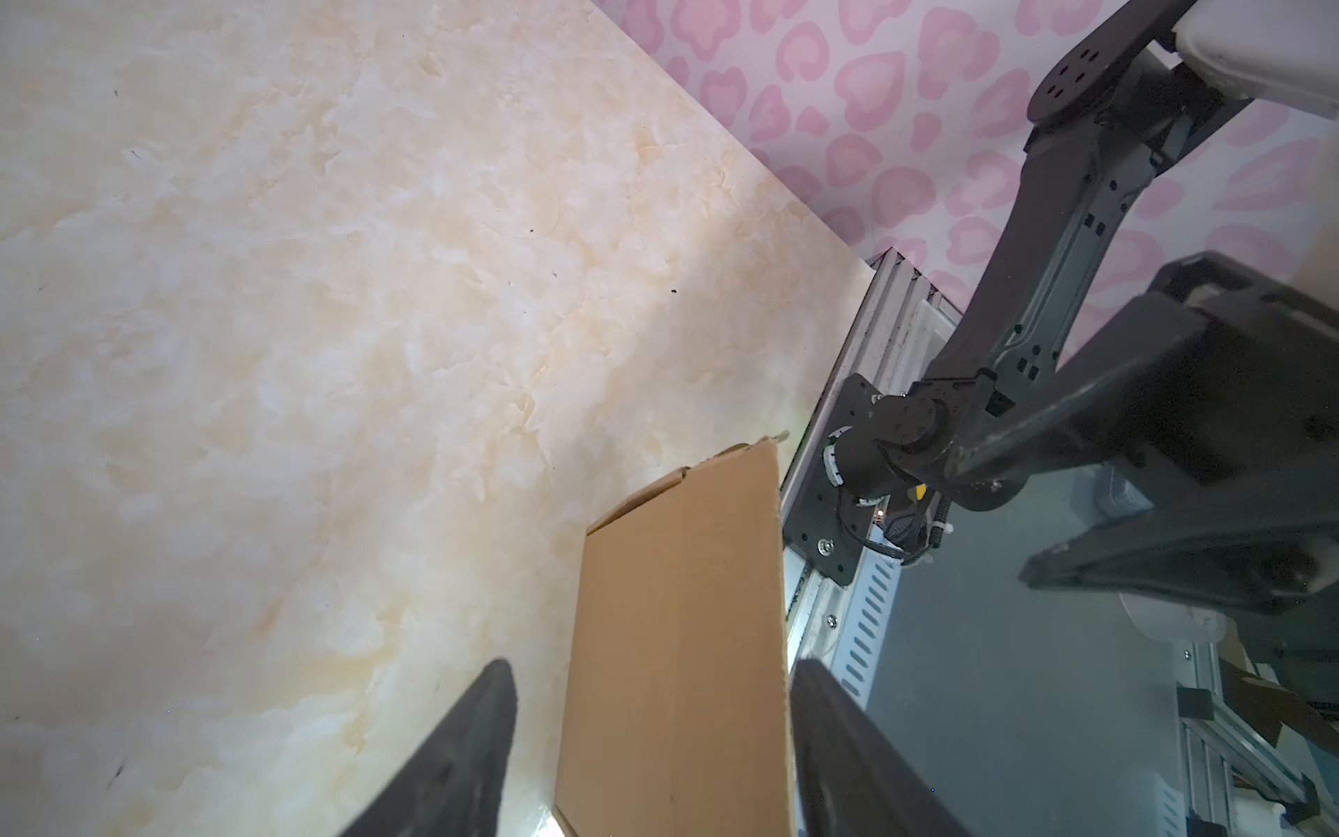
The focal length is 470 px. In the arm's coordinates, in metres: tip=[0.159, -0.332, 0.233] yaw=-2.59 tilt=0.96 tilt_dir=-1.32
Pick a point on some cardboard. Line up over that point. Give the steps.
Cardboard: at (676, 722)
Where the gripper would land: (509, 659)
Offset right in the image ≈ 0.043 m
Offset up in the image ≈ -0.017 m
Image right, in the arm's axes = (cos(yaw), sin(yaw)) = (cos(-2.59), sin(-2.59)) = (-0.852, -0.524)
Image up, in the arm's axes = (-sin(yaw), cos(yaw)) = (0.524, -0.852)
Move = offset right × image right + offset up × image up = 0.043 × (-0.852, -0.524) + (-0.017) × (0.524, -0.852) = (-0.046, -0.008) m
Goal = tip + move = (0.159, -0.332) + (-0.046, -0.008) = (0.113, -0.340) m
Distance to move = √((-0.046)² + (-0.008)²) = 0.047 m
Lined up to begin with (within 0.02 m)? 0.047 ≥ 0.02, so no
